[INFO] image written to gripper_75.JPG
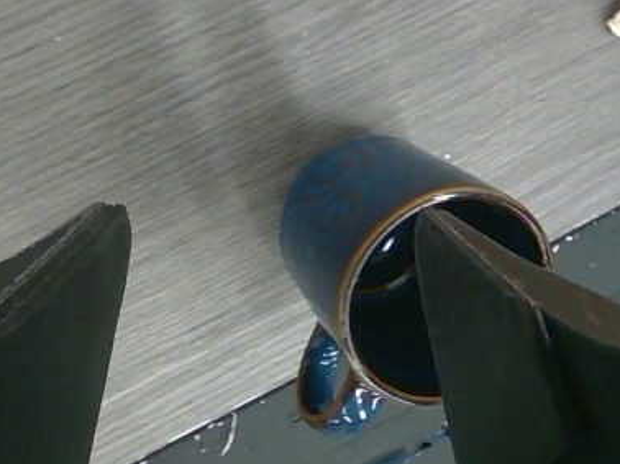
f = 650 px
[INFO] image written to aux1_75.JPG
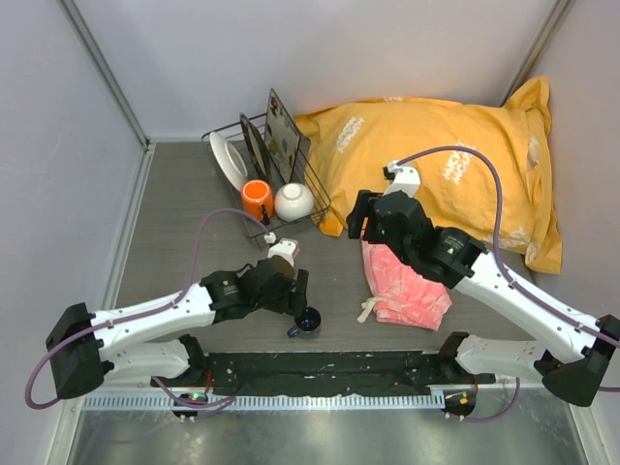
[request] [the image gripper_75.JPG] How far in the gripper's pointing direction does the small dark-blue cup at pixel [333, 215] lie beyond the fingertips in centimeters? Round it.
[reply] 2
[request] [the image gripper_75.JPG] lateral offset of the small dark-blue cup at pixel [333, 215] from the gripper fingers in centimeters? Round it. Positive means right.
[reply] 2
